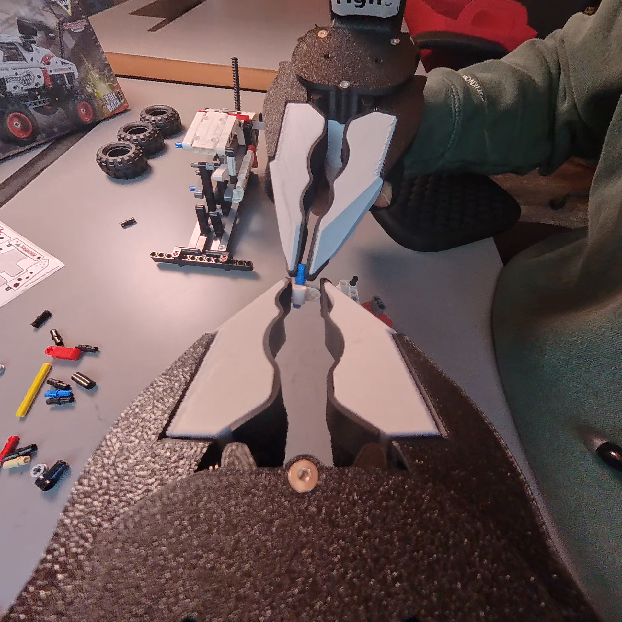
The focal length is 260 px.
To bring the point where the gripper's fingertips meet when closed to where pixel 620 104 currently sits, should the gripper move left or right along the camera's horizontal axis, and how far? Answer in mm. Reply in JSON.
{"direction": "right", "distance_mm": 229}

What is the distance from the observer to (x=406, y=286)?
0.889 ft

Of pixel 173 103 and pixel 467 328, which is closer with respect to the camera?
pixel 467 328

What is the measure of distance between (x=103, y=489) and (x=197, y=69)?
0.678m

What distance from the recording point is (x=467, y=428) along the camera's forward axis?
0.215 ft

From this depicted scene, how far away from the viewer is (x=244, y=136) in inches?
11.61

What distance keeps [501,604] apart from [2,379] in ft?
1.022

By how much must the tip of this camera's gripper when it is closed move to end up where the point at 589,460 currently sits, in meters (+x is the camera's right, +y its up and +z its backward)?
(0.170, -0.106, -0.007)

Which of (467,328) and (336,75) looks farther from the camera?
(467,328)

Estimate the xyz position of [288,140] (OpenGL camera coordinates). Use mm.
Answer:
(-13, 96, -147)

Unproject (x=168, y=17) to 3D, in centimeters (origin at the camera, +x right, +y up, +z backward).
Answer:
(-34.2, 70.5, -62.8)

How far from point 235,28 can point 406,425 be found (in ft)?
2.973

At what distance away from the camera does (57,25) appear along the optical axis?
1.092ft

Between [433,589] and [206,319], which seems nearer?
[433,589]

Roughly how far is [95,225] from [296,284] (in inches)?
11.58

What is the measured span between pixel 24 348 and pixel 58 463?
0.360ft

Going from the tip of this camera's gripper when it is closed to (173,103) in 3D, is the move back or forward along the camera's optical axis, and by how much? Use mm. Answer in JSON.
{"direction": "forward", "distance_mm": 312}

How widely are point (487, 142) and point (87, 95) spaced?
54.7 cm

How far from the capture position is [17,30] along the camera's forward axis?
0.310 m

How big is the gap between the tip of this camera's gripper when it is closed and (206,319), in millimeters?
130

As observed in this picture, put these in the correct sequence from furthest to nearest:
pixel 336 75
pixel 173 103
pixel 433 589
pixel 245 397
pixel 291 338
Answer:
pixel 173 103 → pixel 291 338 → pixel 336 75 → pixel 245 397 → pixel 433 589

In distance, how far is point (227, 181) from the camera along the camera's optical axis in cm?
28.0

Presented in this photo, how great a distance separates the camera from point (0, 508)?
0.160 meters

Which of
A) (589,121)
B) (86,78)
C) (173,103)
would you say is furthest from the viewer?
(173,103)

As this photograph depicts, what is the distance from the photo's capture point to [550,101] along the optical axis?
0.268 metres

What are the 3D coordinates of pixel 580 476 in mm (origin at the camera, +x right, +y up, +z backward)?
(167, -103, -162)

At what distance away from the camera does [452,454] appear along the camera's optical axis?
0.196ft
